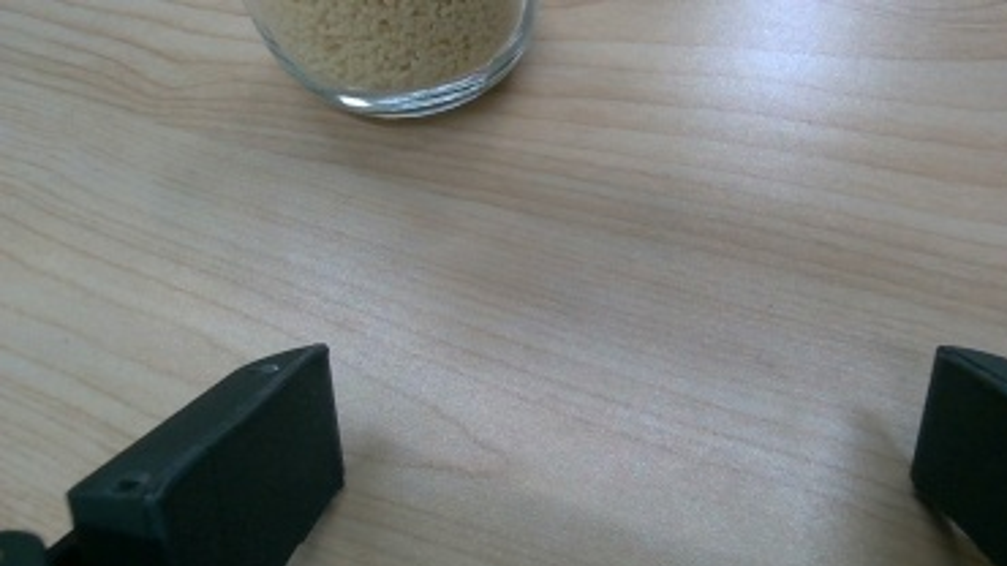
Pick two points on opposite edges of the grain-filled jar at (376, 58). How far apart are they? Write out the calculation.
Actual size ≈ 4.7 cm
Endpoints: (278, 58), (518, 58)
Size in the image = 518 − 278 = 240 px
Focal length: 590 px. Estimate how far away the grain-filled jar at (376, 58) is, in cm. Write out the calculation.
Distance from the camera = focal length × actual size / size in the image = 590 × 4.7 / 240 = 11.6 cm
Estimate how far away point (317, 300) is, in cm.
11.1
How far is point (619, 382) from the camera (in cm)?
10.3
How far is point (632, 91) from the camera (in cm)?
13.6
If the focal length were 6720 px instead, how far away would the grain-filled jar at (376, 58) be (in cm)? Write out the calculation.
Distance from the camera = focal length × actual size / size in the image = 6720 × 4.7 / 240 = 131.6 cm
